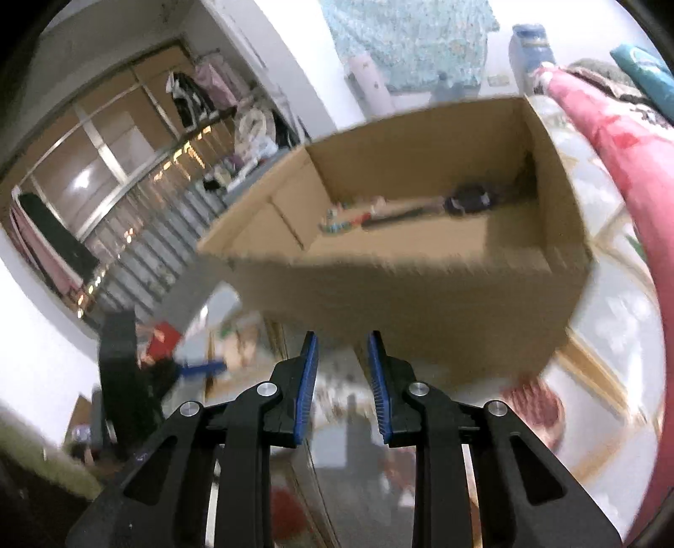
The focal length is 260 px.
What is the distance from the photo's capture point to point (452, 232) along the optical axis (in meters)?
0.237

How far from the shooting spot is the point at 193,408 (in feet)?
0.202

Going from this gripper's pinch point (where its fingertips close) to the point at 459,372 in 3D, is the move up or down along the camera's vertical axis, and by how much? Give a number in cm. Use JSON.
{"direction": "down", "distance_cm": 2.5}

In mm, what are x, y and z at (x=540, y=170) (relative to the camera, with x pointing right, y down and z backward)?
(175, -95, -167)

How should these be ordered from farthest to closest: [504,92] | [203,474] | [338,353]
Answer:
[504,92] → [338,353] → [203,474]

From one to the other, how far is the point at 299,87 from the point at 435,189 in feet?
5.858

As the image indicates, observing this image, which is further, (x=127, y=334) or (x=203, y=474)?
(x=127, y=334)

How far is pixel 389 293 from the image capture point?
11.9cm

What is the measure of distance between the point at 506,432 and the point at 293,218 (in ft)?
1.012

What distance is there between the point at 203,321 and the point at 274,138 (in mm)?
1805

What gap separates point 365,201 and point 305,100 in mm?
1722

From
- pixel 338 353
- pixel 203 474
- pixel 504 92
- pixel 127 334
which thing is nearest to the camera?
pixel 203 474

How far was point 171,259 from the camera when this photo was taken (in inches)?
81.42

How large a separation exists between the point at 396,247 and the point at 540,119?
186mm

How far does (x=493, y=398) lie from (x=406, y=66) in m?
2.211

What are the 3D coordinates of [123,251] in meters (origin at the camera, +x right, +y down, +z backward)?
(-1.953, -0.229, -1.672)

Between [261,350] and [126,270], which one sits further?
[126,270]

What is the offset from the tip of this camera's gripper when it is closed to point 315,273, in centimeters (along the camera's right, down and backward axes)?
(-1.6, -3.9, -0.5)

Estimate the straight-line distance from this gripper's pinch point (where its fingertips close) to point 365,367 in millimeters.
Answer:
73

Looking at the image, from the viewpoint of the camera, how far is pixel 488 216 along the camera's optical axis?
227 mm

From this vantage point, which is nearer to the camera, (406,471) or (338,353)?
(406,471)

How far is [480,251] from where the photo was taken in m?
0.205

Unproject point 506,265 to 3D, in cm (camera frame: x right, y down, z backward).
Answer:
(5.5, -0.4, -7.6)

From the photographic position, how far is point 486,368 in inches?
5.26

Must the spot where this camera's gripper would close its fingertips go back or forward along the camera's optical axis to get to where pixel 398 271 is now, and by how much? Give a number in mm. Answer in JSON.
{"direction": "back", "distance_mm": 26}

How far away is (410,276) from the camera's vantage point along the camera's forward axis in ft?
0.335

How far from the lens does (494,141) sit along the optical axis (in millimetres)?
203
